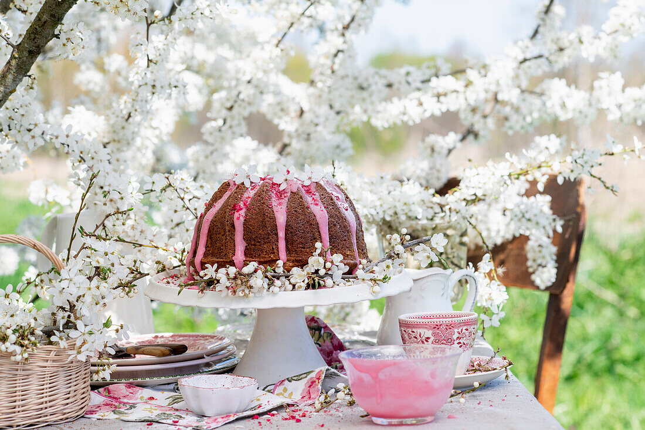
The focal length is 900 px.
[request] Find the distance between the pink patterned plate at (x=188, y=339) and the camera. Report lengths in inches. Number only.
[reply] 47.7
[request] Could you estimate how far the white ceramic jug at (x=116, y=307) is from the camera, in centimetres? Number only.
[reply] 125.8
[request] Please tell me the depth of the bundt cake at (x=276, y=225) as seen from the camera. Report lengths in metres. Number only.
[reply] 1.065
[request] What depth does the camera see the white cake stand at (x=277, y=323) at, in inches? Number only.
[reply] 43.5
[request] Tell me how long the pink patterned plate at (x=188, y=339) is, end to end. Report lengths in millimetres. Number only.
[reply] 188
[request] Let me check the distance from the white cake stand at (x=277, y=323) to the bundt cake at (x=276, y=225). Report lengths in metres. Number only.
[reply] 0.127
